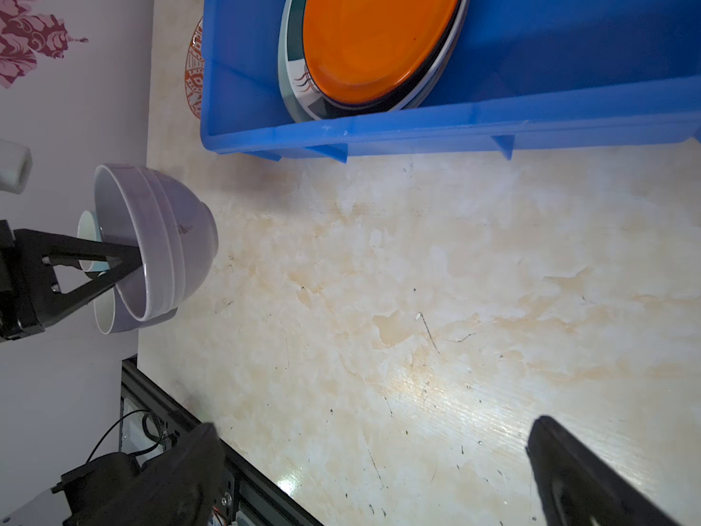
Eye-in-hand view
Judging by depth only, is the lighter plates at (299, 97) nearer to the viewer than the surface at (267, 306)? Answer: Yep
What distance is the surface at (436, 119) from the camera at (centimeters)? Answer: 15.8 cm
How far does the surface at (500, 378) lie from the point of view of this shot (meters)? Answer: 0.233 m
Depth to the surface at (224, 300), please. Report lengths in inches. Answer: 18.3 in
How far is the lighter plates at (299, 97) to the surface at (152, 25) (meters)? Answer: 0.548 m
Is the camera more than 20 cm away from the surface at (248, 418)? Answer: Yep
